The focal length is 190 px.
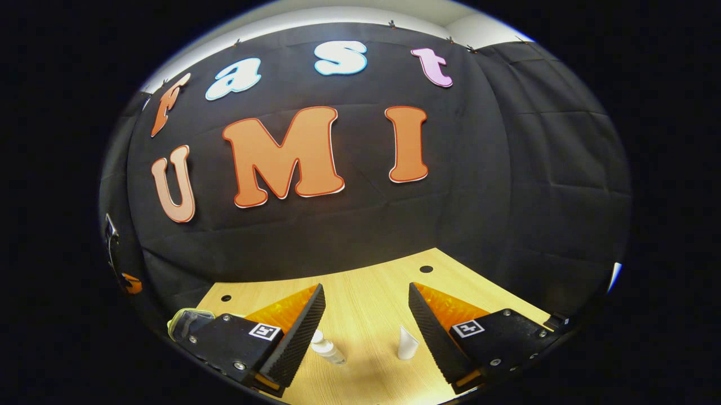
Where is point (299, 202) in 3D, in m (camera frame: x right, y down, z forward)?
(-0.195, -0.016, 0.555)

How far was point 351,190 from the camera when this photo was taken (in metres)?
0.588

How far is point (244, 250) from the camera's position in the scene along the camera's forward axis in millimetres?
549

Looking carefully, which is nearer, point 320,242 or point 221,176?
point 221,176

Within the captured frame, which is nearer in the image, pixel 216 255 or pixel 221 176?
pixel 221 176

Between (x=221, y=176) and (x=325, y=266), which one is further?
(x=325, y=266)

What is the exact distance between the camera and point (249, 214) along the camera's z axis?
516 millimetres

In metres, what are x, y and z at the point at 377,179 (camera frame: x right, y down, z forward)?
(0.055, -0.106, 0.601)

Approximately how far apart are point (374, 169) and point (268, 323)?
566 mm

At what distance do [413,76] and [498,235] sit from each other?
2.817ft

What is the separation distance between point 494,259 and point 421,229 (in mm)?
437

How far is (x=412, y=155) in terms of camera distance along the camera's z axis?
609 millimetres

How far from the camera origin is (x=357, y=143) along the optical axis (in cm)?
54.4

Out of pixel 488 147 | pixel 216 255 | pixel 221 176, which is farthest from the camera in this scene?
pixel 488 147

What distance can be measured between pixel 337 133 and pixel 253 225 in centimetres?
44.3

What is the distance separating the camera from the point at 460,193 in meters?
0.729

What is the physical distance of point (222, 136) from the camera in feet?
1.342

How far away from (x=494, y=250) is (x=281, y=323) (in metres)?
0.908

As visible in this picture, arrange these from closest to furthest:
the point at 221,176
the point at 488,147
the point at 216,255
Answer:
the point at 221,176
the point at 216,255
the point at 488,147

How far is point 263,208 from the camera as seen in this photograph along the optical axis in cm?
52.5

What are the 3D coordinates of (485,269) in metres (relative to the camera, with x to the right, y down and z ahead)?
(0.627, 0.356, 0.694)

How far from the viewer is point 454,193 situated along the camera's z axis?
718mm

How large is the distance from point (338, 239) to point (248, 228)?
1.076 ft
